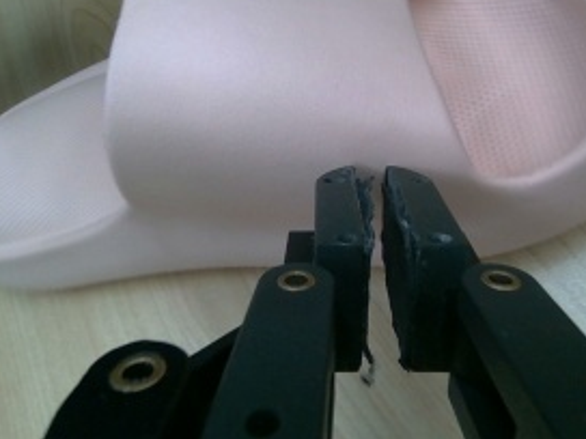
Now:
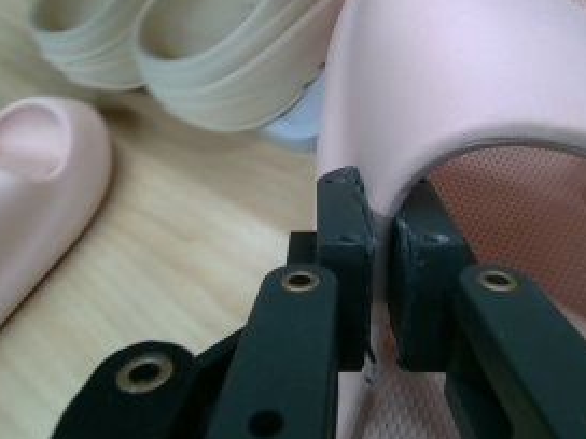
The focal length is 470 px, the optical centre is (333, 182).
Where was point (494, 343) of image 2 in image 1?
on the gripper
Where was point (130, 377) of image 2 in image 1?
on the gripper
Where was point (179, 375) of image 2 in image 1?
on the gripper
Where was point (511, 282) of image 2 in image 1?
on the gripper
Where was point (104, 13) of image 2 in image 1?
out of view
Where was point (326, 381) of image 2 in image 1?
on the gripper
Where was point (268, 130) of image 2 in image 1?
out of view
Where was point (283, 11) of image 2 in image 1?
out of view
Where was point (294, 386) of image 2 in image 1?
on the gripper
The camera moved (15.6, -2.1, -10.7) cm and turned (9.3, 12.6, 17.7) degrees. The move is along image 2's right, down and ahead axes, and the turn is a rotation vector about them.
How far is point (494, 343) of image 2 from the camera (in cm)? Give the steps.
Match in image 1: it moves with the camera, so can't triangulate
Depth ~ 5.8 cm
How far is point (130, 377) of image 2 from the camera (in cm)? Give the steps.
Match in image 1: it moves with the camera, so can't triangulate
Depth ~ 5.4 cm
